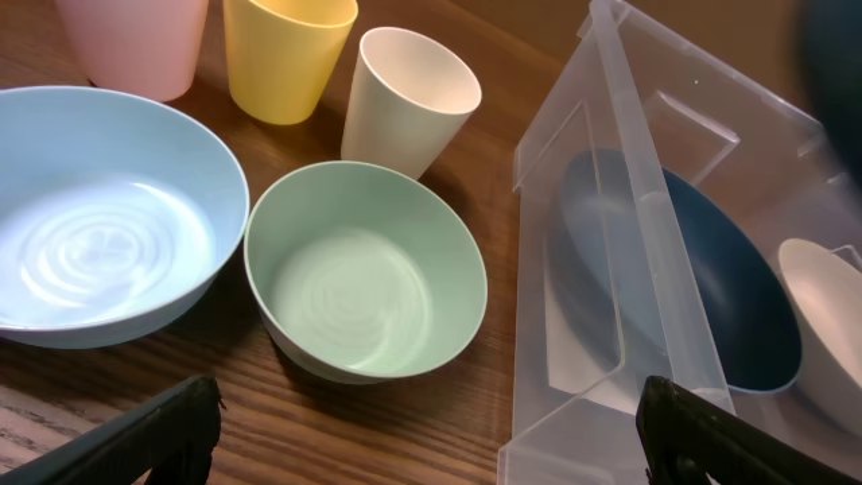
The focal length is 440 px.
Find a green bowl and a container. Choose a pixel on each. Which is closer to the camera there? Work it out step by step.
Green bowl: pixel (367, 268), depth ≈ 25.3 cm
Container: pixel (729, 120), depth ≈ 36.5 cm
Compare the depths: 25.3 < 36.5
Closer: green bowl
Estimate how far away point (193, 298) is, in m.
0.178
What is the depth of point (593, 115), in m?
0.262
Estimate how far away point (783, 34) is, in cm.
52.8
